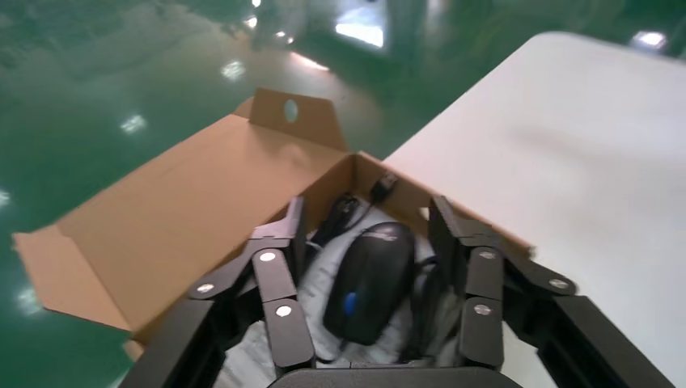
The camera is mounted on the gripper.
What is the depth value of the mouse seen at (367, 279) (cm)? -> 26.5 centimeters from the camera.
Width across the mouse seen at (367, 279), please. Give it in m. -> Probably around 0.056 meters.
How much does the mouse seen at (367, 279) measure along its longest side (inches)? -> around 4.0 inches
